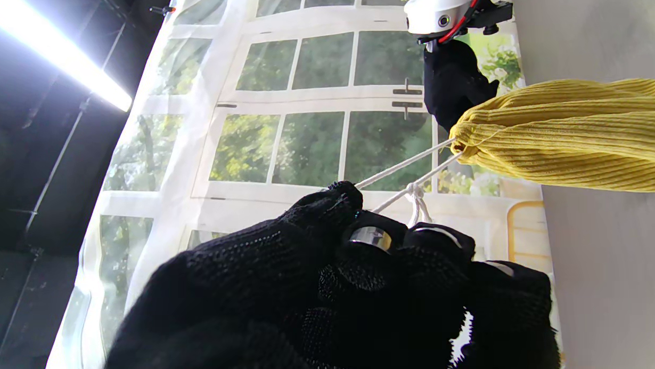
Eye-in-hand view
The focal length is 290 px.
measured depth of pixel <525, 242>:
59.0 cm
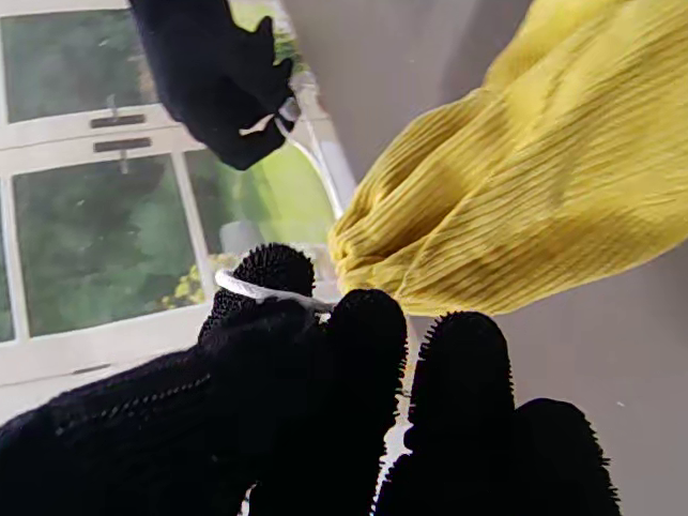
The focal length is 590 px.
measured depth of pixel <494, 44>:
40.6 cm
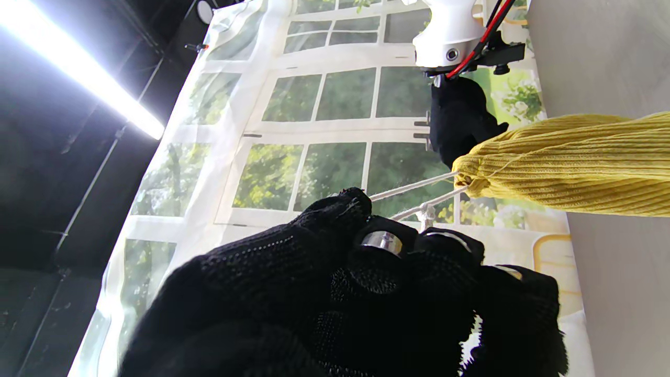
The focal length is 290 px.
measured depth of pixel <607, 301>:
42.0 cm
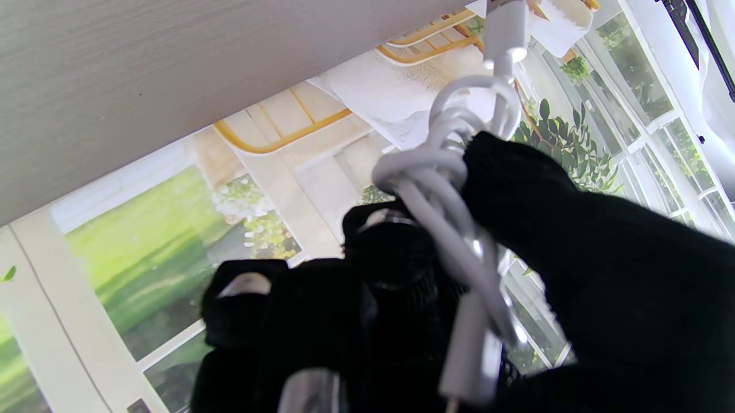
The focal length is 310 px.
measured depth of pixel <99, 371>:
32.9 cm
